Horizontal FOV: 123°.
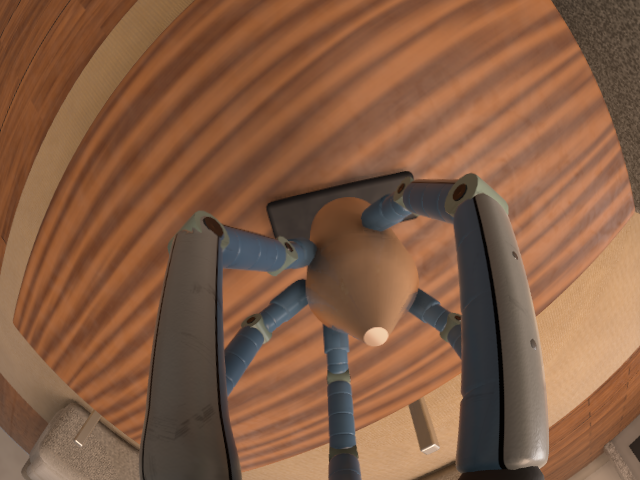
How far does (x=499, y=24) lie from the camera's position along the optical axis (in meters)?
0.27

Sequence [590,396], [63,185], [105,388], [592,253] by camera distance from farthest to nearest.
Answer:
[590,396] → [105,388] → [592,253] → [63,185]

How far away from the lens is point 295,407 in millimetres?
484

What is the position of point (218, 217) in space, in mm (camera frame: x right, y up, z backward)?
(-130, 29, -367)

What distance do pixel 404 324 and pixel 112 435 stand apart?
6.295ft

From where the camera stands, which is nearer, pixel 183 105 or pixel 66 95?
pixel 183 105

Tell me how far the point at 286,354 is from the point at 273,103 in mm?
357

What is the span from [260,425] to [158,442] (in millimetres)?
593

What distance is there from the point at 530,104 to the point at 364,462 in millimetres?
1622

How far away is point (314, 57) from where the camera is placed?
301 mm

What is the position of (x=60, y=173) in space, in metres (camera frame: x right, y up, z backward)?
(-0.918, 0.235, -0.759)

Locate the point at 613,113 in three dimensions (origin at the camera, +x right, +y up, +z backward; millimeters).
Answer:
(889, 383, -532)

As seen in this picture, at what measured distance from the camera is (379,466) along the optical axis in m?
1.25

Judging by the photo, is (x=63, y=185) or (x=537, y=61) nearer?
(x=537, y=61)

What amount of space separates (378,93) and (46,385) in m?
2.32

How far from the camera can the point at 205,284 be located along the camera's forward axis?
0.204 feet

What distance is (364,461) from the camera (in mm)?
1229

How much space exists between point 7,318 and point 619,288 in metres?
3.26

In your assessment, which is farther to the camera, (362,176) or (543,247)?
(543,247)

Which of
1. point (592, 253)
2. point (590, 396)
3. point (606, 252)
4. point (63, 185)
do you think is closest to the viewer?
point (63, 185)

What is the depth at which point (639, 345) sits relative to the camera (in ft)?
3.42

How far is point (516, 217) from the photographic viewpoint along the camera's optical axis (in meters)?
0.36

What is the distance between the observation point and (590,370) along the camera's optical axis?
106.7 centimetres
